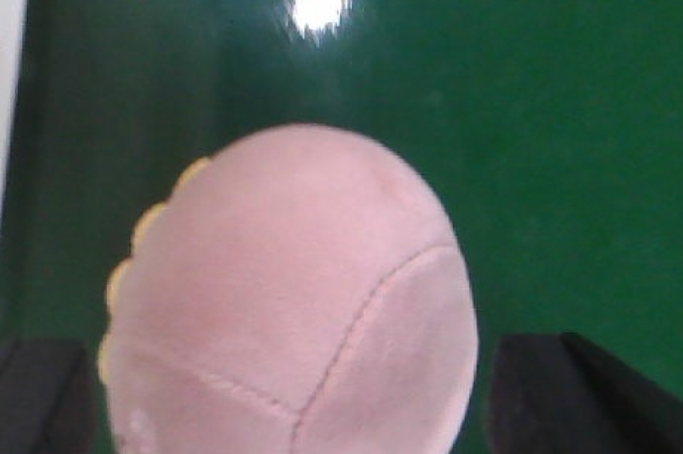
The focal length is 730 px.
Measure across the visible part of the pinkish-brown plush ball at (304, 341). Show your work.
Real span: about 7.3 cm
Edges: (105, 369), (474, 319)
Apparent span = sqrt((474 - 105)^2 + (369 - 319)^2) = 372 px
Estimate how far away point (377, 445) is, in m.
0.13
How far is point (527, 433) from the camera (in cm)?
9.6
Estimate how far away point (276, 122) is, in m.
0.21
